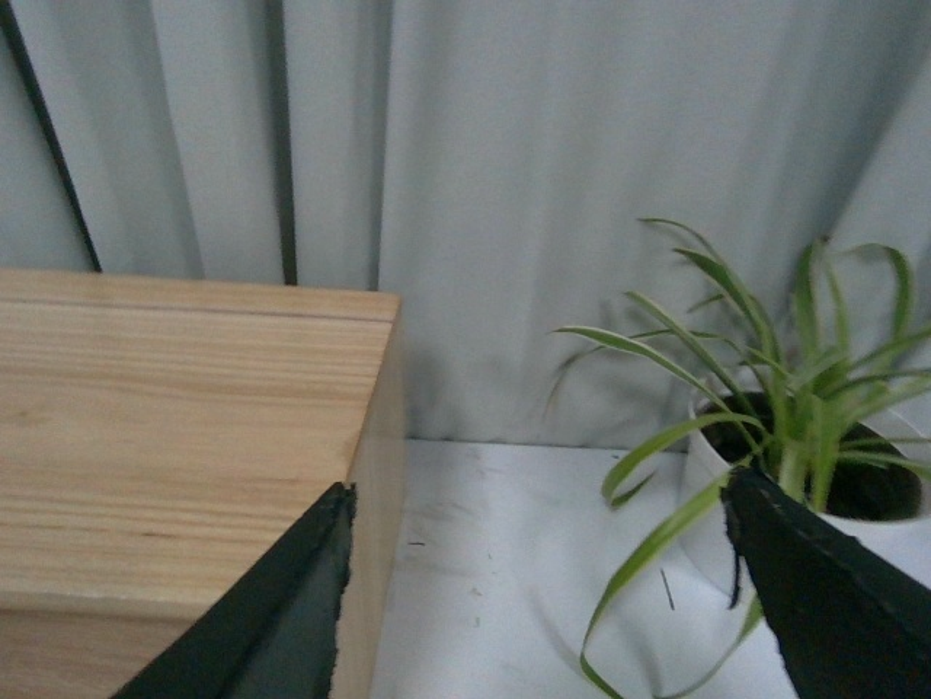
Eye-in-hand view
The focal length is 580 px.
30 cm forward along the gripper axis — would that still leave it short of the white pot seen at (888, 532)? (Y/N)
N
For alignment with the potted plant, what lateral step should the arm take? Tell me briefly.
Looks like 21.1 cm to the right.
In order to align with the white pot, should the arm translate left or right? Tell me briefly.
Right for the white pot.
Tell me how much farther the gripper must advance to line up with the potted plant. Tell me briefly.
Looks like 25.0 cm.
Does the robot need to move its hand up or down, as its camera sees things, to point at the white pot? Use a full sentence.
It has to go down to point at the white pot.
